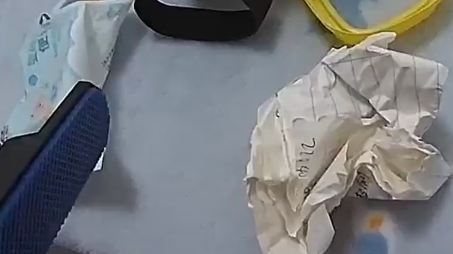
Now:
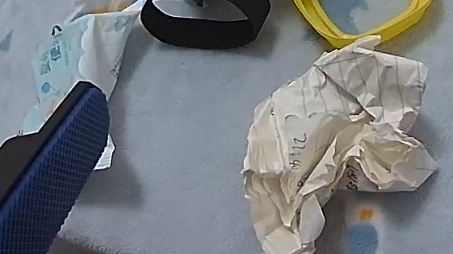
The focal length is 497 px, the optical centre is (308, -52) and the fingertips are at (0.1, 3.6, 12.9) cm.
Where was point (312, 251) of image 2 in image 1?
out of view
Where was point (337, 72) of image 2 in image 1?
[348, 72]
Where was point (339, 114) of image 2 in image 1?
[350, 117]
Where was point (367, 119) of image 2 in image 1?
[379, 123]
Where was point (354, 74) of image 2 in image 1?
[368, 74]
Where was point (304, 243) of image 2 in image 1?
out of view
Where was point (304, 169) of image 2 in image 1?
[312, 176]
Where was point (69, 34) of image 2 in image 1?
[58, 23]
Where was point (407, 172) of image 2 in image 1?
[422, 180]
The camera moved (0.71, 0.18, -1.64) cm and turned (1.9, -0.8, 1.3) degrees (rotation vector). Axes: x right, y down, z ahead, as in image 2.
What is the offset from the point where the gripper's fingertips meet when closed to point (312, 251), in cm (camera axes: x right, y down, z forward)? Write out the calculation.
In image 1: out of view, so can't triangulate
Depth: about 16.2 cm
Right of the camera: about 0.1 cm
Down from the camera: about 11.4 cm
Offset = (right, down, depth) - fingertips = (0.1, 11.4, 16.2) - (0.1, 3.6, 12.9) = (0.0, 7.8, 3.3) cm
Between the fingers? no
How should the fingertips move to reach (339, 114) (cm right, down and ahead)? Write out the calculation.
In image 1: (350, 117)
Lens distortion: small
Without the rotation = (350, 117) rotated by (-1.9, 0.8, -1.3) degrees = (362, 135)
Disparity in x = 362 - 339 = 23 px
Pixels from centre = 362 - 308 = 54 px
Depth = (focal length * move right - pixels from centre * move ahead) / disparity = (497 * 0.71 - 54 * (-1.64)) / 23 = (352.87 - (-88.56)) / 23 = 441.43 / 23 = 19.2 cm
Right of the camera: about 1.2 cm
Down from the camera: about 6.7 cm
Offset = (right, down, depth) - fingertips = (1.2, 6.7, 19.2) - (0.1, 3.6, 12.9) = (1.1, 3.1, 6.3) cm
Between the fingers? no
